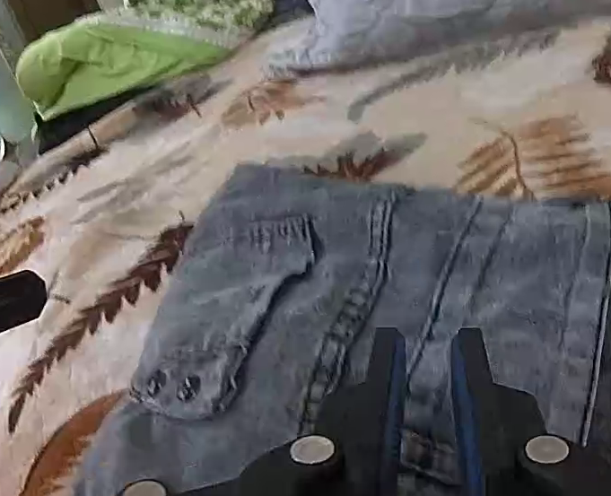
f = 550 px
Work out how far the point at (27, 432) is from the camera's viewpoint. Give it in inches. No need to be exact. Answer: ~14 in
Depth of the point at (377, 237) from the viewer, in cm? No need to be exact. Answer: ~26 cm
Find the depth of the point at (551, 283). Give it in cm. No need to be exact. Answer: ~21 cm
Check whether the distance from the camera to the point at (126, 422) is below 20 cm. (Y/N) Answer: N
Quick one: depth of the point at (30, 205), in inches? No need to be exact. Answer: ~27 in
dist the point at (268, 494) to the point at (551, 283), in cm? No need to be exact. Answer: ~18 cm
